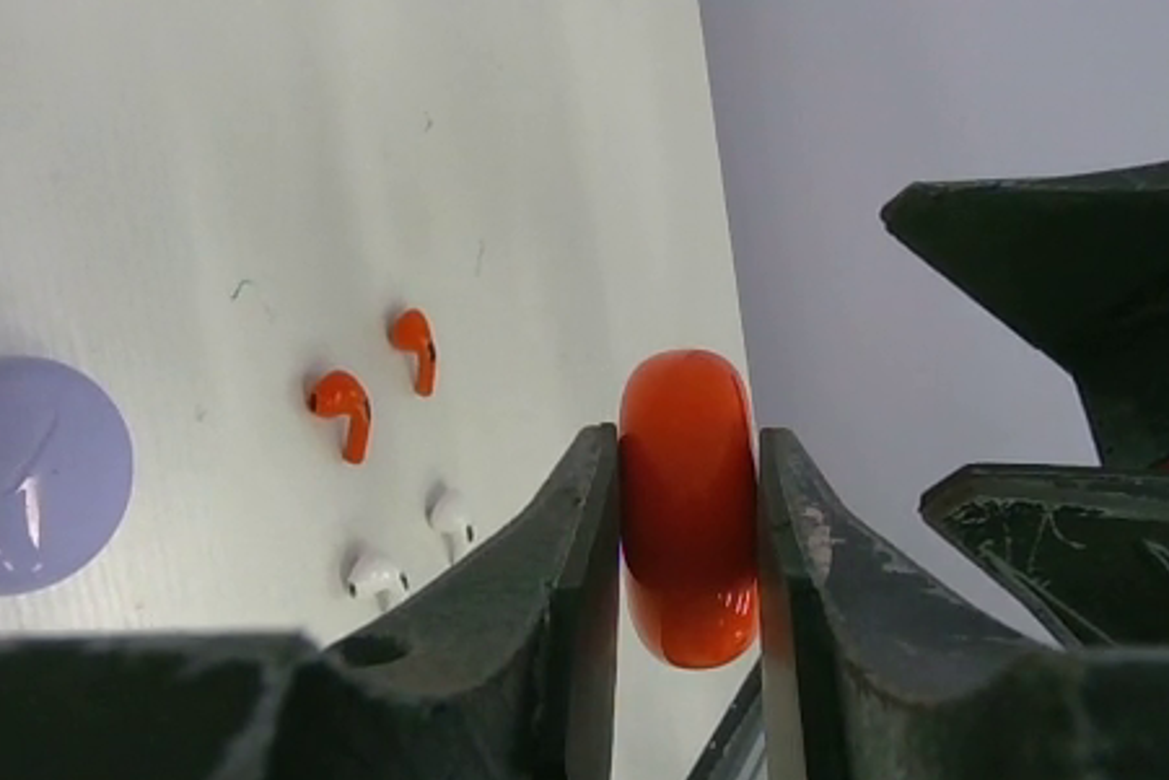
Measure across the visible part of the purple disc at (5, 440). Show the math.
Physical span ~ 4.7 cm
Edges: (5, 358), (5, 594)
Apparent span = 594 - 358 = 236 px
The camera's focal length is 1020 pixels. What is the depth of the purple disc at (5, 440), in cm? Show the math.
Distance = focal length * physical span / apparent span = 1020 * 4.7 / 236 = 20.3 cm
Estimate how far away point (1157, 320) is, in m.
0.258
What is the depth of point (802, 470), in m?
0.122
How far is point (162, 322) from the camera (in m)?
0.261
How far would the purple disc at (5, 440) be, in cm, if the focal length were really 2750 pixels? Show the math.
Distance = focal length * physical span / apparent span = 2750 * 4.7 / 236 = 54.8 cm
